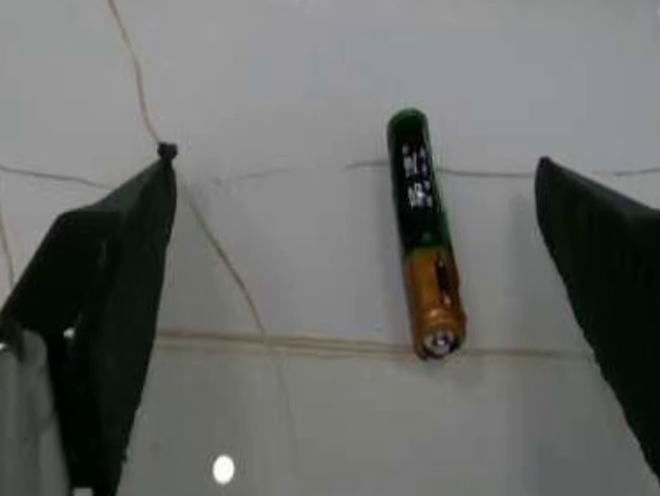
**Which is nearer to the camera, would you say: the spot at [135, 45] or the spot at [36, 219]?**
The spot at [36, 219].

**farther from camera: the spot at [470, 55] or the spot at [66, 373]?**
The spot at [470, 55].

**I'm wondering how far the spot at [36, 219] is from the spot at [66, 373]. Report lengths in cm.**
About 5.2 centimetres.

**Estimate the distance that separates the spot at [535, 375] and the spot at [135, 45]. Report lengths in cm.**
About 11.5 centimetres.

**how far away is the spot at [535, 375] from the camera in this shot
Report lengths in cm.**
About 11.6 centimetres.

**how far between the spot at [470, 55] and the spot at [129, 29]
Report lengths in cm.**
About 9.3 centimetres.

